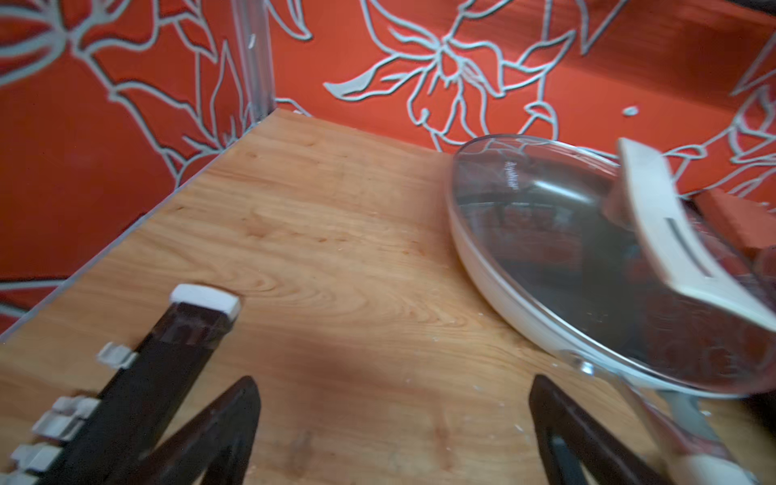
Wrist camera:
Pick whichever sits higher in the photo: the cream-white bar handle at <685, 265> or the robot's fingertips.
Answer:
the cream-white bar handle at <685, 265>
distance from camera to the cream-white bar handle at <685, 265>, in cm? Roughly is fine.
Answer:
15 centimeters
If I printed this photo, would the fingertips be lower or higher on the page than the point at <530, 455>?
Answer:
higher
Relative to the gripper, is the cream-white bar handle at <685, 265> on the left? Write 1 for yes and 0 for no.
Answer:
0
